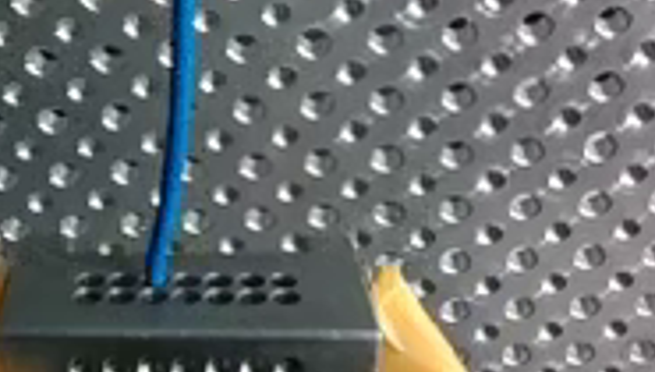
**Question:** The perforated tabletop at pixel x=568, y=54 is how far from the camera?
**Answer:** about 31.2 cm

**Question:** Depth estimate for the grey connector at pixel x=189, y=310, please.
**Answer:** about 11.3 cm

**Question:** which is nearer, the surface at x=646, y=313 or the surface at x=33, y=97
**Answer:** the surface at x=33, y=97

